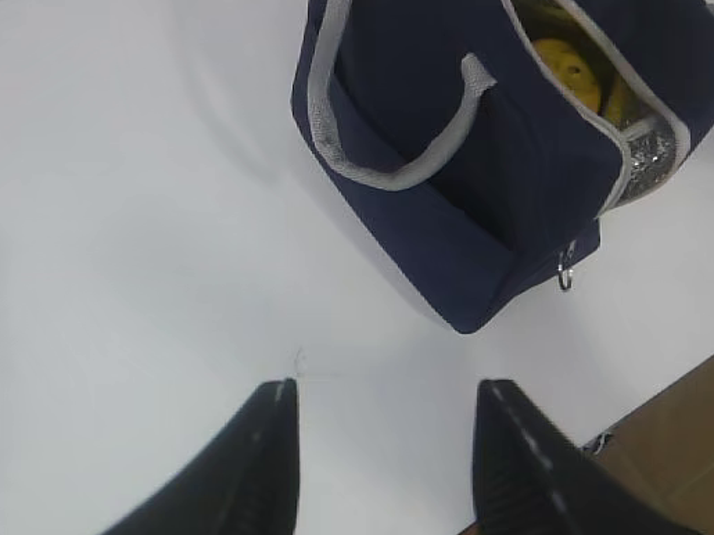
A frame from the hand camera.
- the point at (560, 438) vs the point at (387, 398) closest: The point at (560, 438)
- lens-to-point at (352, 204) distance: 53.5 cm
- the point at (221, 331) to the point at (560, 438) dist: 46.9 cm
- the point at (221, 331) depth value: 54.3 cm
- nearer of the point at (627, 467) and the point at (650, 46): The point at (650, 46)
